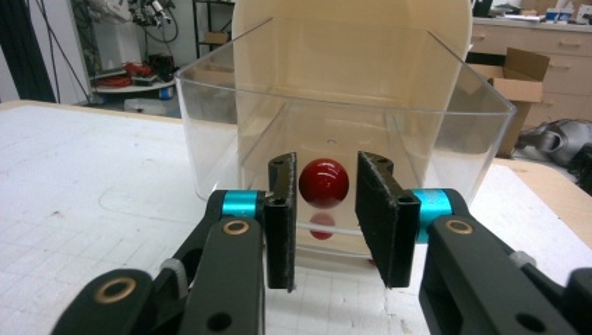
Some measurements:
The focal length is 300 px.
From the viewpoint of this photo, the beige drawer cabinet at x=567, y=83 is 204.3 centimeters away.
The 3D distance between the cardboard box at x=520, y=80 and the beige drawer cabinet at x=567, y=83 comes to 53.2 centimeters.
